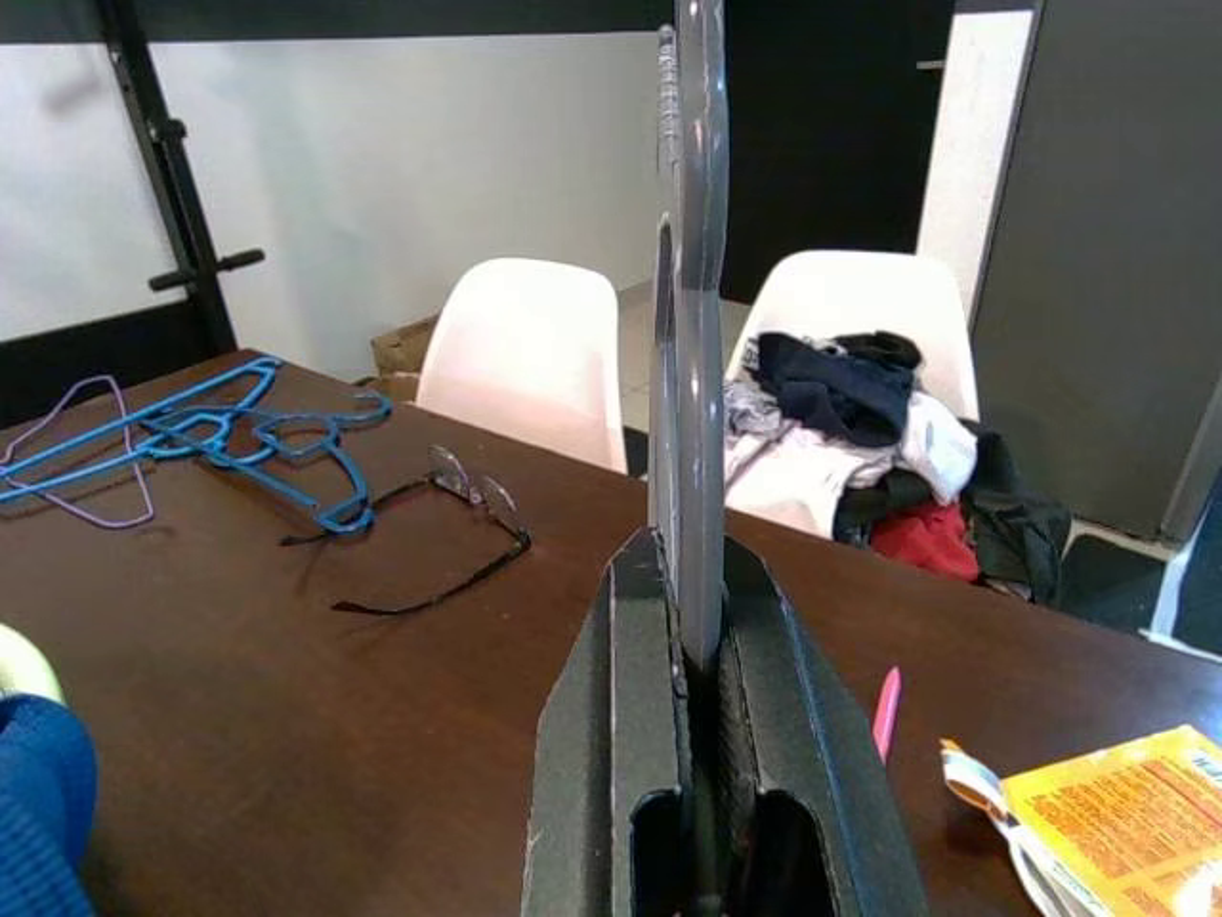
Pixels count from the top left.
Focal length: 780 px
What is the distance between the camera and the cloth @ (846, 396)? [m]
approximately 0.880m
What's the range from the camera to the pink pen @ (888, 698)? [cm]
approximately 41.5cm
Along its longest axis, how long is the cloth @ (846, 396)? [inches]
approximately 7.9in
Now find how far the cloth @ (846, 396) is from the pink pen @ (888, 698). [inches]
approximately 20.4in
